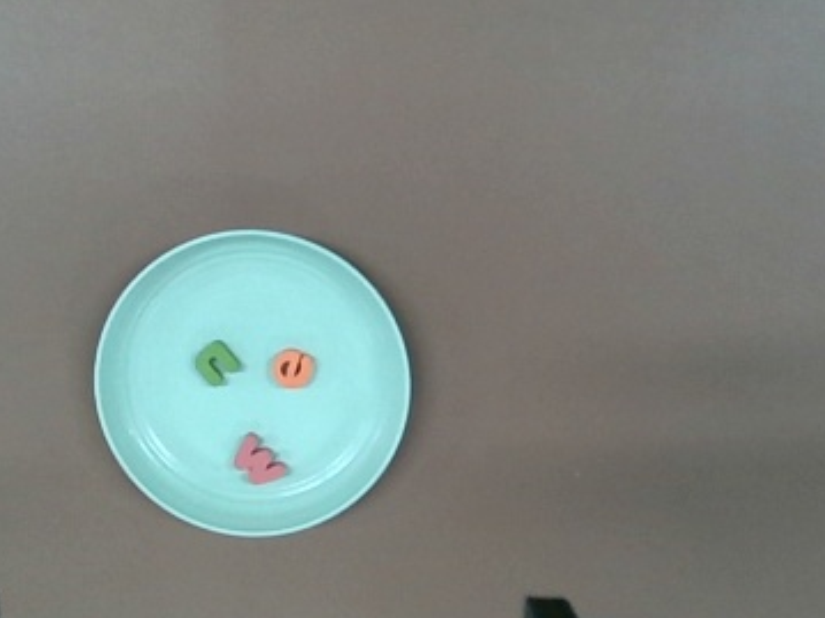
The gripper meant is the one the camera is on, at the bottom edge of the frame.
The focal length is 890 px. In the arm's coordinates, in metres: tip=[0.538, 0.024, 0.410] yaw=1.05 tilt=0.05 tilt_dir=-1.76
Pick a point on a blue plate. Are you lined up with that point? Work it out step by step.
Blue plate: at (263, 295)
Going straight down, the gripper lands at: (334, 301)
Error right in the picture: about -0.046 m
Error up in the picture: about 0.005 m
Picture right, in the arm's axes = (cos(yaw), sin(yaw)) = (cos(1.05), sin(1.05)) = (0.498, 0.867)
Picture up, in the arm's axes = (-sin(yaw), cos(yaw)) = (-0.867, 0.498)
Move = error right * picture right + error up * picture up = -0.046 * (0.498, 0.867) + 0.005 * (-0.867, 0.498) = (-0.027, -0.037) m
Goal = tip + move = (0.538, 0.024) + (-0.027, -0.037) = (0.511, -0.013) m
Length of the move = sqrt((-0.027)^2 + (-0.037)^2) = 0.046 m
Lined up (within 0.02 m)? 0.046 >= 0.02, so no
